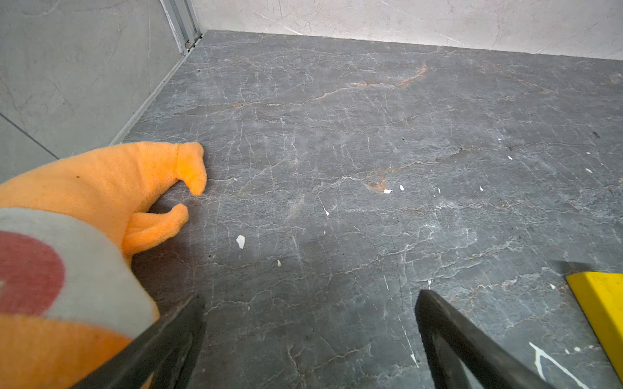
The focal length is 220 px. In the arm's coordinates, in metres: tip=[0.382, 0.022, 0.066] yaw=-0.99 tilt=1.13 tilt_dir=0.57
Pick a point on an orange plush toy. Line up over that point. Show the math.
Orange plush toy: pixel (83, 202)
Spot straight below the gripper: (309, 326)
Gap right in the picture ≈ -0.126 m
Gap up in the picture ≈ 0.049 m
Picture right, in the arm's axes = (cos(yaw), sin(yaw)) = (cos(-0.99), sin(-0.99)) = (0.549, -0.836)
Picture up, in the arm's axes = (-sin(yaw), cos(yaw)) = (0.836, 0.549)
Move = gap right × picture right + gap up × picture up = -0.126 × (0.549, -0.836) + 0.049 × (0.836, 0.549) = (-0.028, 0.132) m
Target = tip + move = (0.382, 0.022) + (-0.028, 0.132) = (0.354, 0.154) m
Distance to move = √((-0.028)² + 0.132²) = 0.135 m
Already lined up (within 0.02 m)? 0.135 ≥ 0.02, so no
